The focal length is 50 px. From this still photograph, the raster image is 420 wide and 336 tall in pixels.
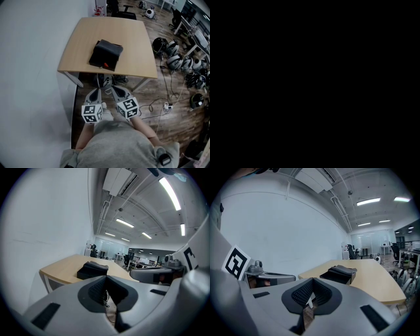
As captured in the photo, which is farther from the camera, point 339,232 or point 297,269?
point 339,232

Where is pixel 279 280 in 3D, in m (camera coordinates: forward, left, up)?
(0.099, 0.090, -0.071)

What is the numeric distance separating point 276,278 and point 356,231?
5.326 meters

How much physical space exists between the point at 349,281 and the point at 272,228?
0.921m

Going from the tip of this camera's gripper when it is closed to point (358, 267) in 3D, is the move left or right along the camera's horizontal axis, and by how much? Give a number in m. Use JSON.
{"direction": "right", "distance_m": 0.571}

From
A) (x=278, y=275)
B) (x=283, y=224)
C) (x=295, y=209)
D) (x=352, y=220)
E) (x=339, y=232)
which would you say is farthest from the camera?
(x=352, y=220)

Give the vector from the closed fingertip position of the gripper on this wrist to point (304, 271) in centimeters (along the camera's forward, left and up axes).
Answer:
(61.6, 16.4, -24.4)

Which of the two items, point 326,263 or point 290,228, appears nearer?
point 290,228

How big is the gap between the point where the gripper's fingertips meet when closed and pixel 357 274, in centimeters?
53.4

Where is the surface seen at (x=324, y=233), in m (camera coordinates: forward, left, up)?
(1.229, -0.239, 0.496)

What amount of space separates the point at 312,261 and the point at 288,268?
1.334 feet

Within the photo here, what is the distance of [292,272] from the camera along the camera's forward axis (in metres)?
0.594

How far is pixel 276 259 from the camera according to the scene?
48.4 centimetres

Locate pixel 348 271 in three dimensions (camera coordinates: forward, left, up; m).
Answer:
(0.352, -0.279, -0.158)

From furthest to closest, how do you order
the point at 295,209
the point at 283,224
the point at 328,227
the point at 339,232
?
the point at 339,232, the point at 328,227, the point at 295,209, the point at 283,224

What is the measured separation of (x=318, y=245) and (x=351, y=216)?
407.9 centimetres

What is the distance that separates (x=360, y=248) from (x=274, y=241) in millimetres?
5090

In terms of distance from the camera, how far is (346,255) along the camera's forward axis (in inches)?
79.67

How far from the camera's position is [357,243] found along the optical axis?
3420mm

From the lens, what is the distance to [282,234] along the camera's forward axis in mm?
550

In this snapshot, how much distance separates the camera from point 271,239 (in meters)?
0.449

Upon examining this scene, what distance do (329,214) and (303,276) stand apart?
223.5cm

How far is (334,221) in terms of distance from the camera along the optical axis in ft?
6.370

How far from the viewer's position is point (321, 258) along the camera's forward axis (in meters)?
1.055

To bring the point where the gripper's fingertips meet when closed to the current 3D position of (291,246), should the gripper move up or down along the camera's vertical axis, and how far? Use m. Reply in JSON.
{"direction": "up", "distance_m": 0.133}

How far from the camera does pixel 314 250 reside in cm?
93.0

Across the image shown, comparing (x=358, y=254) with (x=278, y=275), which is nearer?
(x=278, y=275)
